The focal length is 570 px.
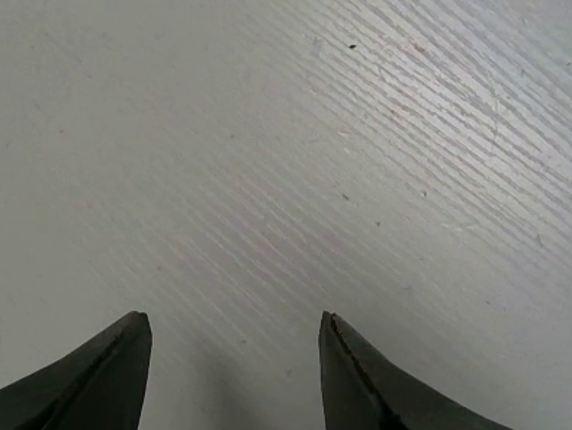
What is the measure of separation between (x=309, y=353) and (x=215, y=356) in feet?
0.112

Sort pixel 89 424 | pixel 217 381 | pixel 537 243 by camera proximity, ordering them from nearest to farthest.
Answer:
1. pixel 89 424
2. pixel 537 243
3. pixel 217 381

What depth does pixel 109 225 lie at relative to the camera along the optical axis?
209mm

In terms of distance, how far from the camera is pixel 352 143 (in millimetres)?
191

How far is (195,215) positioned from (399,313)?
78 millimetres

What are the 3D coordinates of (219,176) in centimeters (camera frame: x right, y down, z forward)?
(-2.3, -1.3, 20.0)

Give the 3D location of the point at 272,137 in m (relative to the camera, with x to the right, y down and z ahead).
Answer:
(-0.005, -0.026, 0.197)

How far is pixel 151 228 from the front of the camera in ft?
0.672

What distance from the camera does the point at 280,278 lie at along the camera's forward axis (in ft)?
0.638

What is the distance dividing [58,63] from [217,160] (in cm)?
7.4

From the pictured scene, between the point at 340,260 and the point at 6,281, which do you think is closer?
the point at 340,260

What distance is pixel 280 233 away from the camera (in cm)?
19.5

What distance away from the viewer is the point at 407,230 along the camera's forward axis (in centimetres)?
18.6

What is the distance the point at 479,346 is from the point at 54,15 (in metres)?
0.193

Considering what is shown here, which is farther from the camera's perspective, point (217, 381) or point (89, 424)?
point (217, 381)

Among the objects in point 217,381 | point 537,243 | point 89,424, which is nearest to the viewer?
point 89,424

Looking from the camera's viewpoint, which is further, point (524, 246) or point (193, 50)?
point (193, 50)

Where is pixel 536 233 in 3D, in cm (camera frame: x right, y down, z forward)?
(7.7, 0.6, 17.8)

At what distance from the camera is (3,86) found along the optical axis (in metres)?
0.220

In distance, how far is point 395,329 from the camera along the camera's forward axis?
0.186 meters

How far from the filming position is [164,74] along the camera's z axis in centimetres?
20.6

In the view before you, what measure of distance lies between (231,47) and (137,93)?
3.8 centimetres

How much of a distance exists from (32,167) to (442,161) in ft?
0.494
